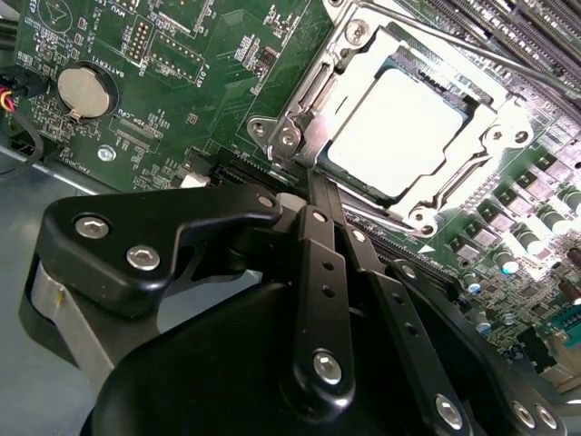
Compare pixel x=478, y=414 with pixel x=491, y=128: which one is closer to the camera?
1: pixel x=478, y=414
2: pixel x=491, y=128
1: pixel x=478, y=414
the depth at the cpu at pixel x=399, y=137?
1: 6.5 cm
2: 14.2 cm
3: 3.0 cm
2: 14.2 cm
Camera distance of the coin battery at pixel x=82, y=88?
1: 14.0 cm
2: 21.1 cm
1: 14.0 cm
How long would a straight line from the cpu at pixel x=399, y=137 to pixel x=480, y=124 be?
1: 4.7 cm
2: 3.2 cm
2: 3.2 cm
